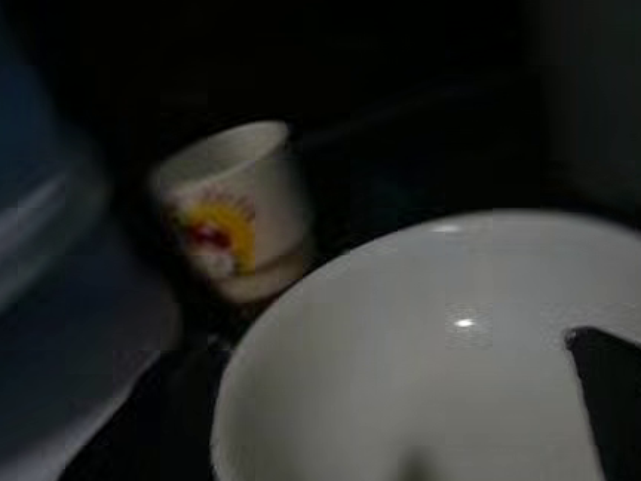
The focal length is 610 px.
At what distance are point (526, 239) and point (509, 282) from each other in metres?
0.02

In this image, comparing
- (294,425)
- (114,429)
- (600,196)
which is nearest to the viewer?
(114,429)

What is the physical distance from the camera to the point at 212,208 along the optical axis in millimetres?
325

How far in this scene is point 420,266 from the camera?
23.7cm

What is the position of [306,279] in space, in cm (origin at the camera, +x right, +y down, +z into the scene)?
(-0.5, 1.5, 23.1)

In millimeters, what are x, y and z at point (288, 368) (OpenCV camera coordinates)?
(-11, 46, 218)

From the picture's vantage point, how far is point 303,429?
21.0 cm

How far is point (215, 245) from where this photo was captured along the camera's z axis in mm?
334

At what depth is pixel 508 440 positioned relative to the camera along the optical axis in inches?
8.00

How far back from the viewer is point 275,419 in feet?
0.66

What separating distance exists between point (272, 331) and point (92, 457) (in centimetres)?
14.0

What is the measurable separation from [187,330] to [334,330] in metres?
0.14

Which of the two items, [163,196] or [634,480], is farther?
[163,196]

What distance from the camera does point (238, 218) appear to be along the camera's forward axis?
32.9cm

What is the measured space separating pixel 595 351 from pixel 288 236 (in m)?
0.26

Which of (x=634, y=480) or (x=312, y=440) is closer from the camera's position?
(x=634, y=480)

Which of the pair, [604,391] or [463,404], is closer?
[604,391]

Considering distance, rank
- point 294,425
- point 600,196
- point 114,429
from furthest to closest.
point 600,196 > point 294,425 > point 114,429

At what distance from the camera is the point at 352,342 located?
0.24 metres

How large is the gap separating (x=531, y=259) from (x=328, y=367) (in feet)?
0.28

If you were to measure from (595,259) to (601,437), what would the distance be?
0.371 feet

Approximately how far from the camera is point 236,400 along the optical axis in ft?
0.62

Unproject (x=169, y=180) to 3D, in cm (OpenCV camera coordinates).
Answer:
(-8.4, -3.4, 34.1)
